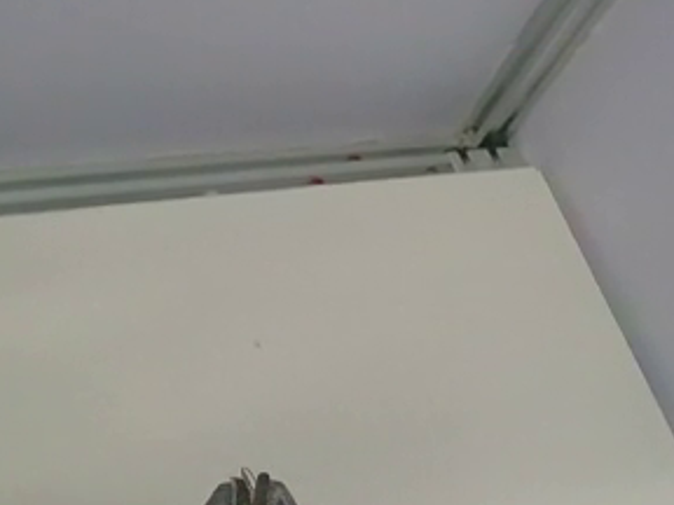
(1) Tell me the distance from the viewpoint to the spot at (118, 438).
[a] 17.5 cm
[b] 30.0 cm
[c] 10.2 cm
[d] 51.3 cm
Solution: [d] 51.3 cm
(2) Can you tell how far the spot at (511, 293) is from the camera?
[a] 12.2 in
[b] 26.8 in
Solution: [b] 26.8 in
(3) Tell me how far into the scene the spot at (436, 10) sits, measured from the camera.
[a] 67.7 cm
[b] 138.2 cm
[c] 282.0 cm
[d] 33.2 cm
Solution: [a] 67.7 cm
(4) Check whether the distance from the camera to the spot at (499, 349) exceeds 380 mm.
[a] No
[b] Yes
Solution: [b] Yes
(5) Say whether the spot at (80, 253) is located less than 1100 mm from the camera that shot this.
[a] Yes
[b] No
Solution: [a] Yes
